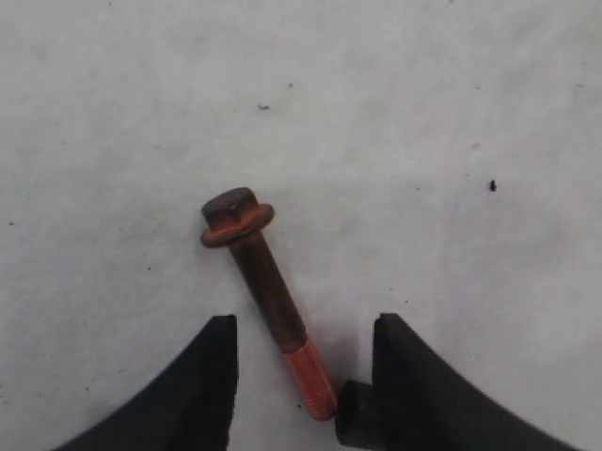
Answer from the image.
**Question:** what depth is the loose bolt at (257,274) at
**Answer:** Approximately 12.2 centimeters.

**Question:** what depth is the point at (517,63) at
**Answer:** Approximately 13.1 centimeters.

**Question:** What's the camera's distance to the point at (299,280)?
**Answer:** Approximately 13.4 centimeters.

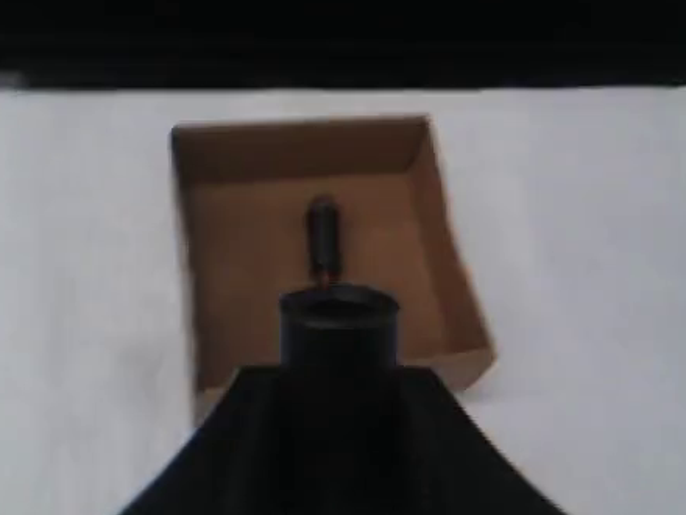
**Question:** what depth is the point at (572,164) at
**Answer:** Approximately 53.3 centimeters.

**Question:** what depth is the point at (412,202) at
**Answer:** Approximately 48.5 centimeters.

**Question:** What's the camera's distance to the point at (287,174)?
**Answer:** Approximately 47.4 centimeters.

